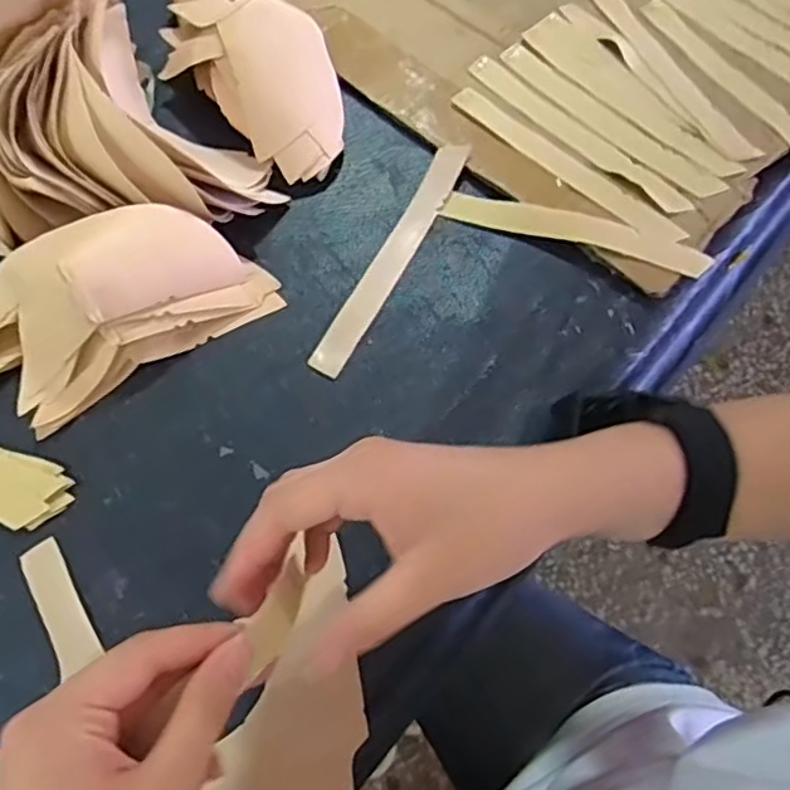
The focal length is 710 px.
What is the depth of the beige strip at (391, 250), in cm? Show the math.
Edges: (461, 145), (319, 373)
Actual size: about 16.7 cm
Apparent size = sqrt((461 - 319)^2 + (373 - 145)^2) = 269 px
Distance = focal length * actual size / apparent size = 710 * 16.7 / 269 = 44.1 cm
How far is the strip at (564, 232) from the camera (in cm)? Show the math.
Edges: (447, 200), (712, 264)
Actual size: about 16.9 cm
Apparent size = sqrt((712 - 447)^2 + (264 - 200)^2) = 273 px
Distance = focal length * actual size / apparent size = 710 * 16.9 / 273 = 44.0 cm
